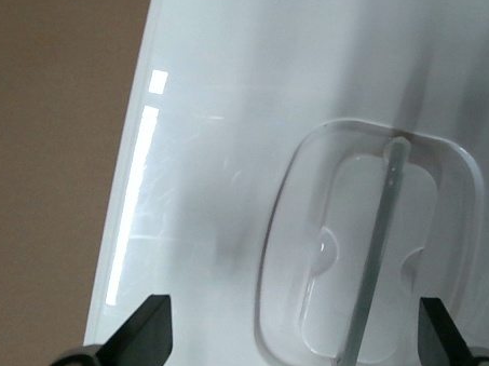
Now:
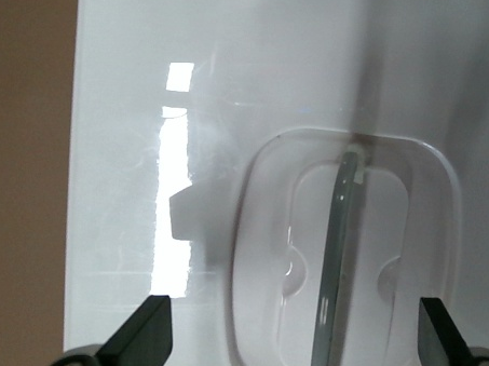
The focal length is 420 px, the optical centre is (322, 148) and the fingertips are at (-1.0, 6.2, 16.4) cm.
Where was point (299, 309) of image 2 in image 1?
[325, 289]
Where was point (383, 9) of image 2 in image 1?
[436, 22]
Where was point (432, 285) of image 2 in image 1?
[447, 279]
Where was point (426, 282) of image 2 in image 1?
[443, 275]
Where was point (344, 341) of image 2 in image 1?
[365, 326]
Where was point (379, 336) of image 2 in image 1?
[396, 323]
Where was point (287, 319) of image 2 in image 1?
[313, 298]
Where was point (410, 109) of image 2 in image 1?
[448, 114]
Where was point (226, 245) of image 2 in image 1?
[263, 223]
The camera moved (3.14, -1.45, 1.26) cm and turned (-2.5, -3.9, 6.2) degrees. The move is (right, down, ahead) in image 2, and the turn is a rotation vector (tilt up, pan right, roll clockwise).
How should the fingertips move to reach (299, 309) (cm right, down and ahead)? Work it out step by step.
In image 1: (325, 289)
Lens distortion: small
Corrected for the turn = (325, 289) rotated by (2.5, 3.9, -6.2) degrees = (367, 267)
Parallax in x = 367 − 299 = 68 px
Pixels from centre = 367 − 322 = 45 px
Depth = (focal length × move right − pixels from centre × move ahead) / parallax = (420 × 3.14 − 45 × 1.26) / 68 = (1318.8 − 56.7) / 68 = 1262.1 / 68 = 18.6 cm
Right of the camera = (x − centre x) × depth / focal length = (299 − 322) × 18.6 / 420 = -1.0 cm
Down from the camera = (y − centre y) × depth / focal length = (309 − 148) × 18.6 / 420 = 7.1 cm
Offset = (right, down, depth) − fingertips = (-1.0, 7.1, 18.6) − (-1.0, 6.2, 16.4) = (0.0, 0.9, 2.2) cm
If I closed now, would that point be between the fingertips? no
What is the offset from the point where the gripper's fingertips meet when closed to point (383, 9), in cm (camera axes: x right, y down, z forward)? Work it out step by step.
In image 1: (436, 22)
Lens distortion: small
Corrected for the turn = (436, 22) rotated by (2.5, 3.9, -6.2) degrees = (453, -15)
Parallax in x = 453 − 383 = 70 px
Pixels from centre = 453 − 322 = 131 px
Depth = (focal length × move right − pixels from centre × move ahead) / parallax = (420 × 3.14 − 131 × 1.26) / 70 = (1318.8 − 165.06) / 70 = 1153.74 / 70 = 16.5 cm
Right of the camera = (x − centre x) × depth / focal length = (383 − 322) × 16.5 / 420 = 2.4 cm
Down from the camera = (y − centre y) × depth / focal length = (9 − 148) × 16.5 / 420 = -5.5 cm
Offset = (right, down, depth) − fingertips = (2.4, -5.5, 16.5) − (-1.0, 6.2, 16.4) = (3.4, -11.7, 0.1) cm
If I closed now, would that point be between the fingertips? no
